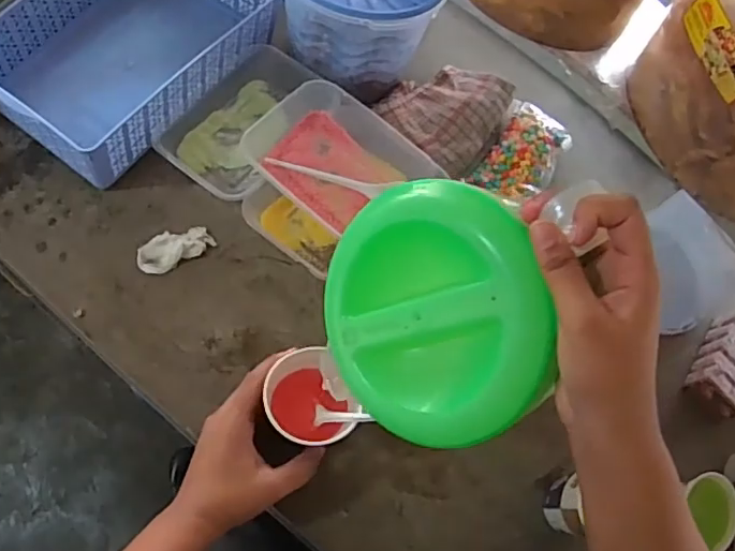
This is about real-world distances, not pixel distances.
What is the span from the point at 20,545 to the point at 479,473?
121.5cm

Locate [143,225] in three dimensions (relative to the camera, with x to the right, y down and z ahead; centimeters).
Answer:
(-21.5, -5.1, 61.3)

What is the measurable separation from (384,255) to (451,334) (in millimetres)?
63

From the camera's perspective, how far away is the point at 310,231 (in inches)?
25.21

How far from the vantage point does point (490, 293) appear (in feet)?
1.167

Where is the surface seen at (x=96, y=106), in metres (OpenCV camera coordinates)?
(-0.286, -0.193, 0.664)

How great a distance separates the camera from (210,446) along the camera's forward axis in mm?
491

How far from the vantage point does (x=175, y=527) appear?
447 millimetres

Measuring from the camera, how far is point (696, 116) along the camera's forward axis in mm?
472

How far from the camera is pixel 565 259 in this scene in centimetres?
33.0

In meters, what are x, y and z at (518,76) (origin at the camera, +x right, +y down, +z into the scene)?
(0.198, -0.253, 0.802)

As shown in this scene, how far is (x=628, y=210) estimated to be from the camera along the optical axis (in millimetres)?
323

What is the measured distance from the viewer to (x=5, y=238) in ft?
1.899

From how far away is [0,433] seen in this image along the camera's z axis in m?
1.357

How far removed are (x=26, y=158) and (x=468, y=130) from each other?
0.467 m

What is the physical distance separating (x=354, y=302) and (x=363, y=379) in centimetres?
4.8
